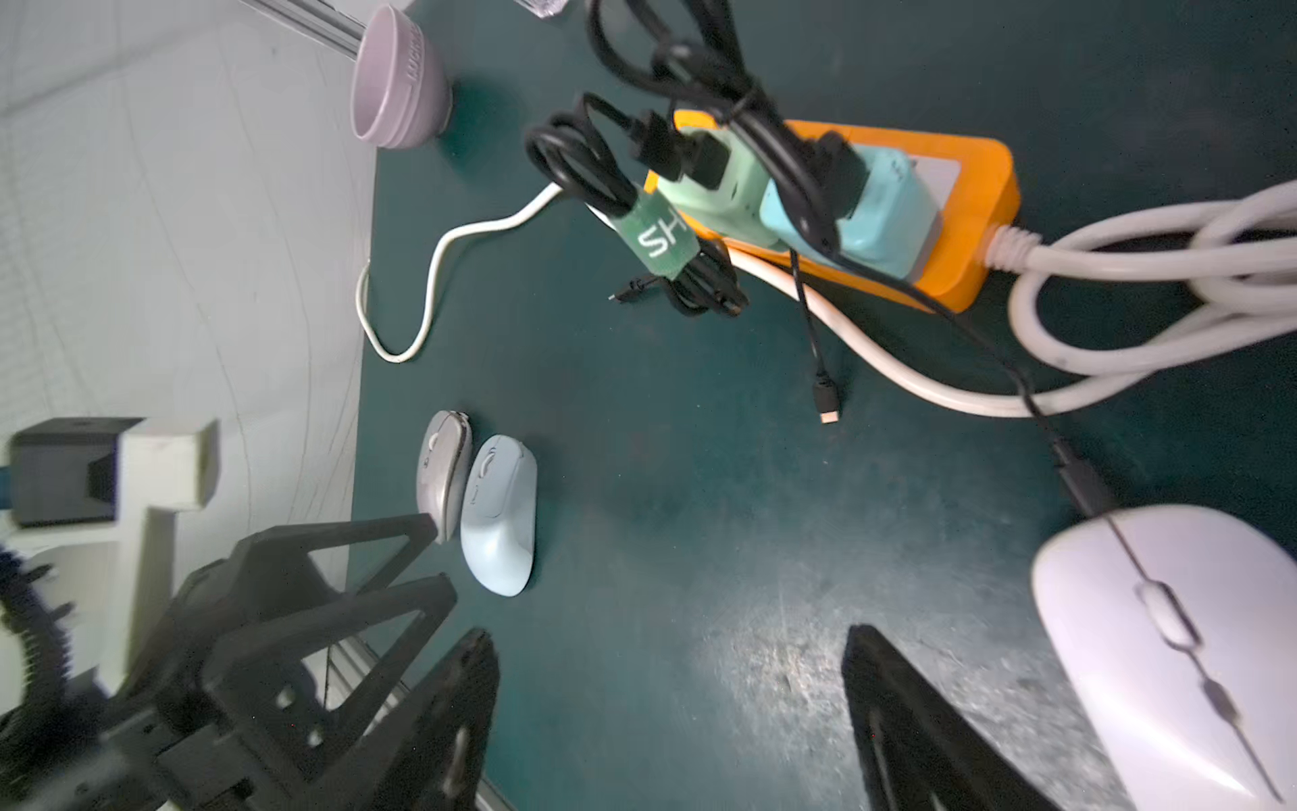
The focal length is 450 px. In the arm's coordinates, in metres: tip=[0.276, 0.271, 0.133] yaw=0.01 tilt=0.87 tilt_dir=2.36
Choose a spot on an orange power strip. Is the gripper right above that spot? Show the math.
Orange power strip: at (977, 203)
Where the gripper would land: (861, 554)
Error right in the image ≈ 0.050 m
Error up in the image ≈ 0.116 m
Image right, in the arm's axes = (cos(yaw), sin(yaw)) = (cos(0.01), sin(0.01)) = (1.000, 0.010)
Image up, in the arm's axes = (-sin(yaw), cos(yaw)) = (-0.010, 1.000)
Move = error right × image right + error up × image up = 0.050 × (1.000, 0.010) + 0.116 × (-0.010, 1.000) = (0.049, 0.117) m
New position = tip + move = (0.276, 0.271) + (0.049, 0.117) = (0.325, 0.388) m
Distance to move = √(0.049² + 0.117²) = 0.127 m
Lined up (within 0.02 m)? 0.127 ≥ 0.02, so no
